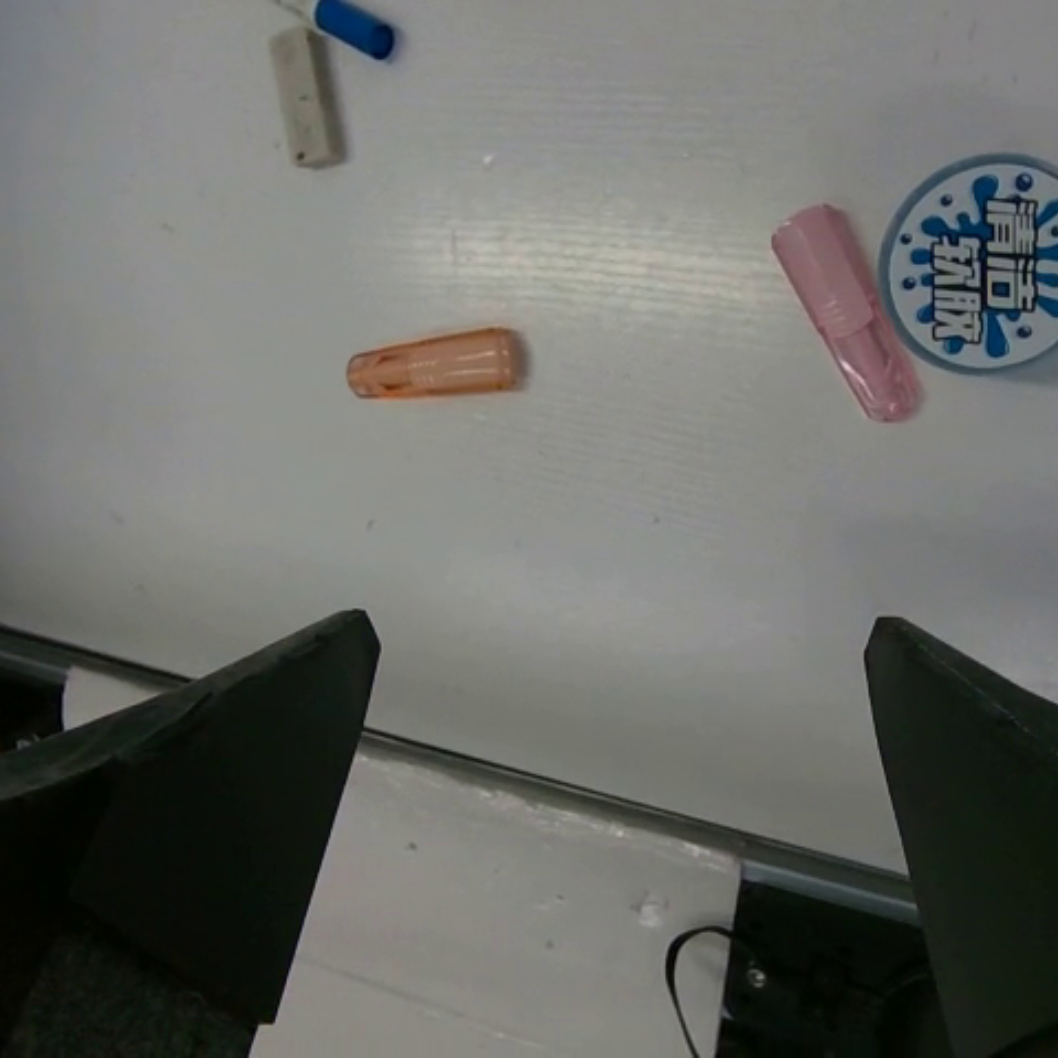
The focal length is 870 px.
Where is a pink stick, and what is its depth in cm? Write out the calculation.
Position in the image: (847, 311)
Edges: (799, 212), (902, 419)
Size in pixels = sqrt((902 - 799)^2 + (419 - 212)^2) = 231 px
Physical size: about 8.7 cm
Distance = focal length * physical size / size in pixels = 870 * 8.7 / 231 = 32.8 cm
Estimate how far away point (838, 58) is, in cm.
31.6
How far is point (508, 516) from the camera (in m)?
0.396
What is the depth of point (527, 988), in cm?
44.7
